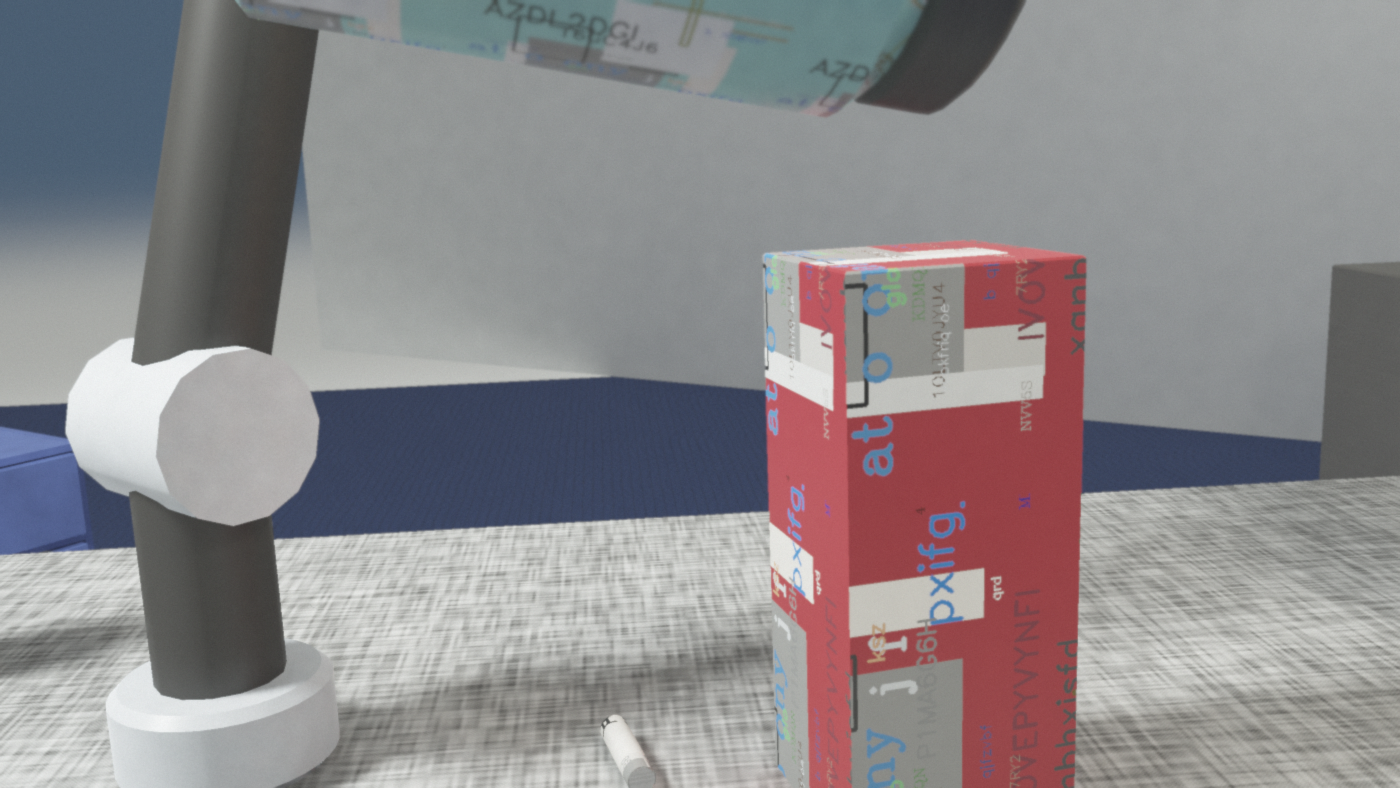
Distance of the box located at (925, 513) from camera < 220 mm?
no
Of pixel (1141, 392) and the battery located at (627, 753), which one is farther from the camera?
pixel (1141, 392)
For this image, is pixel (178, 435) less than 260 mm away from the camera?
no
distance the battery located at (627, 753) and the box located at (925, 513)
Give it in mm.
152 mm
Is the separation between pixel (810, 315) and the camera under 200 mm?
no
what depth is pixel (133, 461) at
Give it in mm.
434 mm
